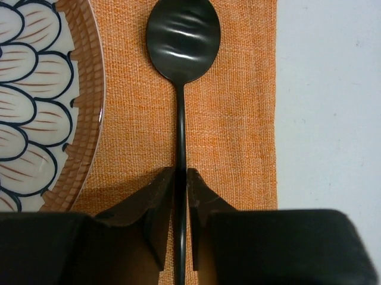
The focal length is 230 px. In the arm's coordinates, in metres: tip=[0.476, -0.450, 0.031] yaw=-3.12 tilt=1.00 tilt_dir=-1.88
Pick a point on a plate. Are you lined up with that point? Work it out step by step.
Plate: at (36, 101)
Where the gripper would land if lowered straight down: (182, 171)
Offset right in the picture ≈ -0.078 m
Offset up in the picture ≈ 0.036 m
Picture right, in the arm's axes = (cos(yaw), sin(yaw)) = (cos(-3.12), sin(-3.12)) = (-1.000, -0.022)
Picture up, in the arm's axes = (-sin(yaw), cos(yaw)) = (0.022, -1.000)
Move = offset right * picture right + offset up * picture up = -0.078 * (-1.000, -0.022) + 0.036 * (0.022, -1.000) = (0.079, -0.034) m
New position = tip + move = (0.476, -0.450) + (0.079, -0.034) = (0.555, -0.484) m
Length of the move = sqrt(0.079^2 + (-0.034)^2) = 0.086 m
Lined up (within 0.02 m)? 0.086 >= 0.02, so no
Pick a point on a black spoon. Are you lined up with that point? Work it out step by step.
Black spoon: at (180, 119)
Where the gripper would land if lowered straight down: (182, 171)
Offset right in the picture ≈ -0.002 m
Offset up in the picture ≈ 0.033 m
Picture right, in the arm's axes = (cos(yaw), sin(yaw)) = (cos(-3.12), sin(-3.12)) = (-1.000, -0.022)
Picture up, in the arm's axes = (-sin(yaw), cos(yaw)) = (0.022, -1.000)
Move = offset right * picture right + offset up * picture up = -0.002 * (-1.000, -0.022) + 0.033 * (0.022, -1.000) = (0.003, -0.033) m
New position = tip + move = (0.476, -0.450) + (0.003, -0.033) = (0.479, -0.483) m
Length of the move = sqrt(0.003^2 + (-0.033)^2) = 0.033 m
Lined up (within 0.02 m)? 0.033 >= 0.02, so no
